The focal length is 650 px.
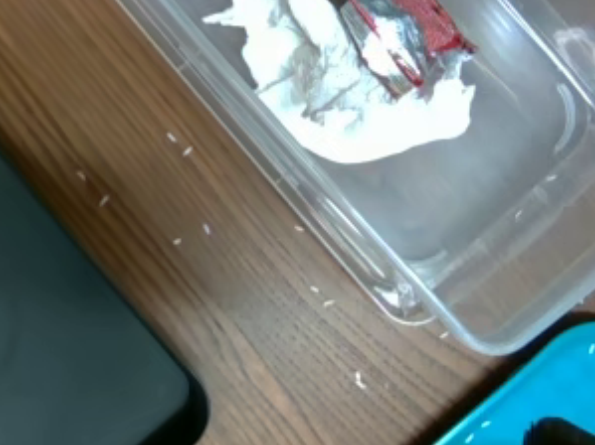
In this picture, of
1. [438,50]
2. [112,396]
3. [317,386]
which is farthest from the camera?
[317,386]

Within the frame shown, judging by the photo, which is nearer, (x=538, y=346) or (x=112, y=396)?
(x=112, y=396)

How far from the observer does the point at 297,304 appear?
0.379 m

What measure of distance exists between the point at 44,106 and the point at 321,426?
0.800 ft

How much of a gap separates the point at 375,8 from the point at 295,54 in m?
0.050

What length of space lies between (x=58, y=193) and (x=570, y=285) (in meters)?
0.263

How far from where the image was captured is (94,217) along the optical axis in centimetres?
35.7

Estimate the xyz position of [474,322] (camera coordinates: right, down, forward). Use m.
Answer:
(0.100, 0.058, 0.389)

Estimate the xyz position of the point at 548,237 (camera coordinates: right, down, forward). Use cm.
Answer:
(14.3, 0.9, 39.5)

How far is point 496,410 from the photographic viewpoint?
397 mm

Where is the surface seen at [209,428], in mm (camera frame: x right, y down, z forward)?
(-51, 119, 370)

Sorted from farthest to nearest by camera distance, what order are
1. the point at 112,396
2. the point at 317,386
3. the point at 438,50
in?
the point at 317,386, the point at 112,396, the point at 438,50

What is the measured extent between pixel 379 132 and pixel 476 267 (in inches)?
4.05

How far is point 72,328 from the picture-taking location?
35.2 centimetres

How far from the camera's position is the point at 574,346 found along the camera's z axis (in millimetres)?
403

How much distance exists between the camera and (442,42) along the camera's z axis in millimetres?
334

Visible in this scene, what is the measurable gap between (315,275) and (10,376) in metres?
0.182

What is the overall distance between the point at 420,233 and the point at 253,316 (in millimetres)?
109

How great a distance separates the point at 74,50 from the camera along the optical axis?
0.355 meters

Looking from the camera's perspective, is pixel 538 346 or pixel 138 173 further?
pixel 538 346

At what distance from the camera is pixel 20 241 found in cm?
34.6

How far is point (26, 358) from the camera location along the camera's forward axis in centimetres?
34.7
